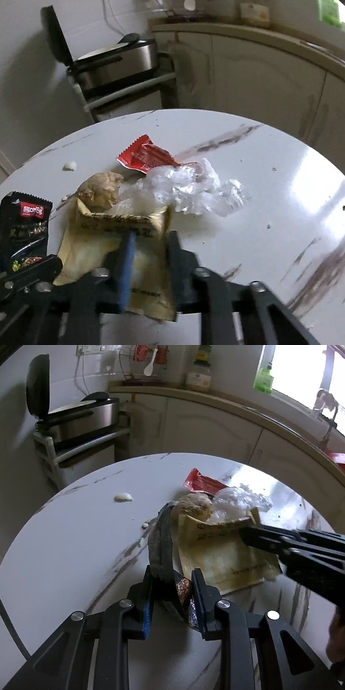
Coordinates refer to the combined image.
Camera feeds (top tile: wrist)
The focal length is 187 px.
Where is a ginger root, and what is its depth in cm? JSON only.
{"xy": [102, 189], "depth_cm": 13.8}
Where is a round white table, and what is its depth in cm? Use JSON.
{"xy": [286, 165], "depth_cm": 15.0}
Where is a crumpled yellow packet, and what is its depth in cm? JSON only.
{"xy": [96, 252], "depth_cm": 12.3}
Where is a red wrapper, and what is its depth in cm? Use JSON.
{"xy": [146, 155], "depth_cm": 16.2}
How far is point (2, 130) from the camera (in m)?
0.752
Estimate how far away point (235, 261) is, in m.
0.112
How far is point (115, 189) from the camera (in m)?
0.142
